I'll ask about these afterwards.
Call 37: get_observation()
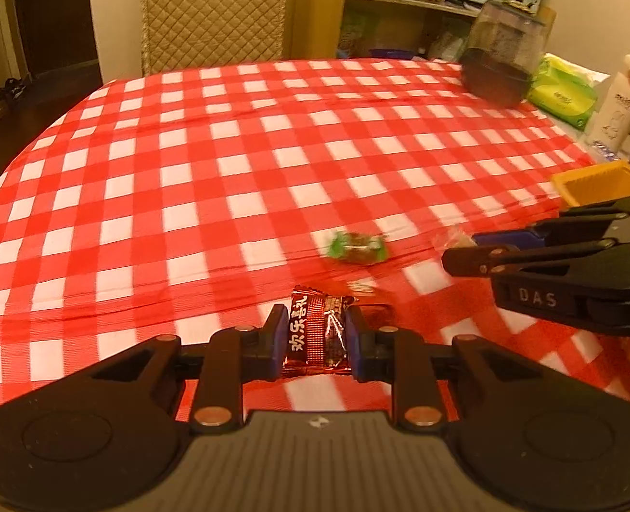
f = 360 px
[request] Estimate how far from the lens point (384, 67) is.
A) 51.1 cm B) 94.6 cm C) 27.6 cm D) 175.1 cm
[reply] A
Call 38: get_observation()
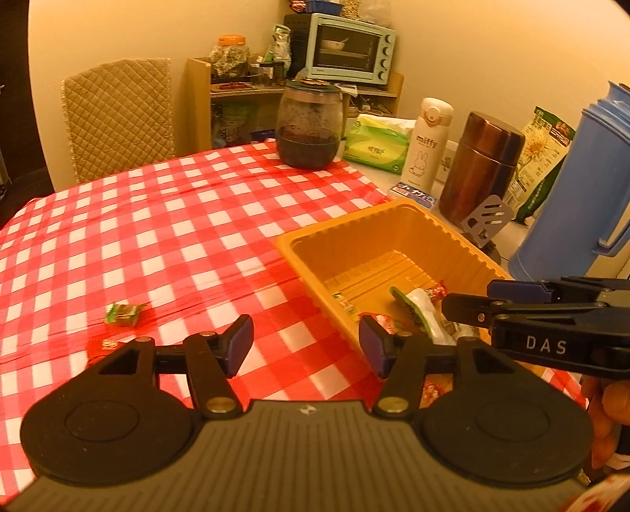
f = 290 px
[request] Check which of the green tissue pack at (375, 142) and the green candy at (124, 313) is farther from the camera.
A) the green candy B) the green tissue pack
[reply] B
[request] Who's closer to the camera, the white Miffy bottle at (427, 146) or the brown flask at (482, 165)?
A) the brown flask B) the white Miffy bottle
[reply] A
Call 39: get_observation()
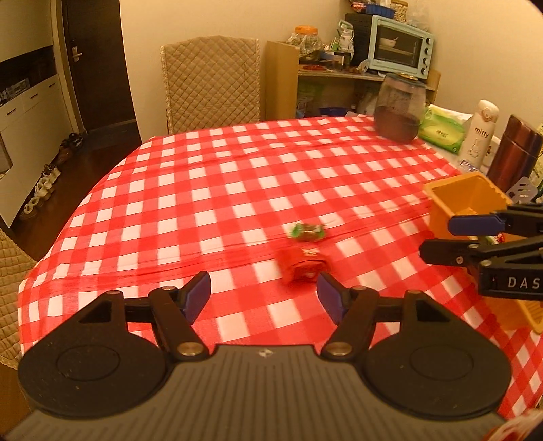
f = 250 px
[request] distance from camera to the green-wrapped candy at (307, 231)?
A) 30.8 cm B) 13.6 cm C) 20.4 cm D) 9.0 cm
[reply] A
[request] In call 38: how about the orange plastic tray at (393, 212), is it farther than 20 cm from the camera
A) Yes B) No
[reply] A
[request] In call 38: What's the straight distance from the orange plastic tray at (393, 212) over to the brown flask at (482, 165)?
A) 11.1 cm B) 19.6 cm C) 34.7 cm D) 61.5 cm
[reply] B
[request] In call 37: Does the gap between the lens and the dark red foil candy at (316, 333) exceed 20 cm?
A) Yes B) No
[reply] B
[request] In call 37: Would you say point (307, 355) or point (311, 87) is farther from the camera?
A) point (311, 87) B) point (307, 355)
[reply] A
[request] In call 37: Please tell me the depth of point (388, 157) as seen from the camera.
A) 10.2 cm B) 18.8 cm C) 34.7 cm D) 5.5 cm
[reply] C
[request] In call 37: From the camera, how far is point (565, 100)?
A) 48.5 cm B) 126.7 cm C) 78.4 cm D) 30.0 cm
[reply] A
